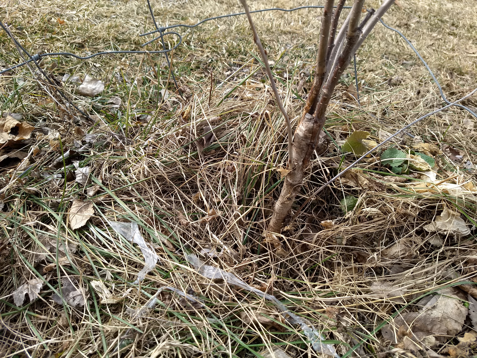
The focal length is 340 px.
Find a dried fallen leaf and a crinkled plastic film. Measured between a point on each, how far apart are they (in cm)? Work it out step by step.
Dried fallen leaf: pixel (431, 317), depth ~ 37.6 cm
Crinkled plastic film: pixel (139, 240), depth ~ 40.7 cm
Gap in the image plane ~ 33.7 cm
Depth gap = 40.7 - 37.6 = 3.1 cm
Straight-line distance = sqrt(gap in the image plane**2 + depth gap**2) = sqrt(33.7**2 + 3.1**2) = 33.8 cm
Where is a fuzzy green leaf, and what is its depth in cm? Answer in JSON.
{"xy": [356, 142], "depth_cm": 43.5}
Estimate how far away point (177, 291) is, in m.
0.37
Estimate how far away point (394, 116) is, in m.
0.59
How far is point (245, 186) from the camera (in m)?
0.45
